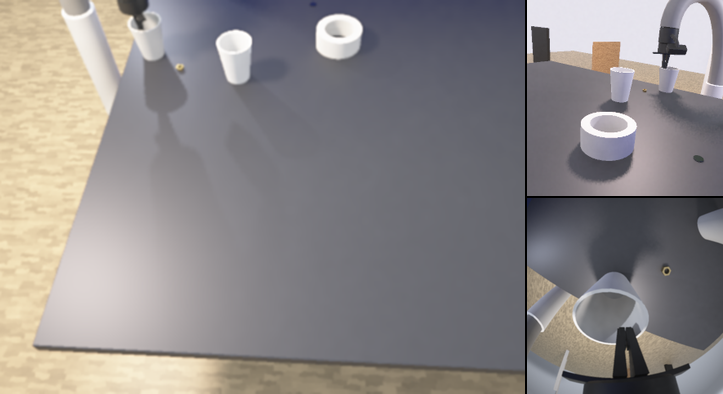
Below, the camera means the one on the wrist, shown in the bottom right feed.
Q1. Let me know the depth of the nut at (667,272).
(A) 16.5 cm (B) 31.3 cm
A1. A

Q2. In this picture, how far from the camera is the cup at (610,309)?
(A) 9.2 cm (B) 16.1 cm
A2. B

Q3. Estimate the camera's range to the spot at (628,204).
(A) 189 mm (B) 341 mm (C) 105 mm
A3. C

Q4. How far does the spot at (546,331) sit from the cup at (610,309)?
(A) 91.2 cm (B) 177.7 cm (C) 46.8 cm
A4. B

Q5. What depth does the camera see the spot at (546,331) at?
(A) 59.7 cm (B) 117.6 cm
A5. B

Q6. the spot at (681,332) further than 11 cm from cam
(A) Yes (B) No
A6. A

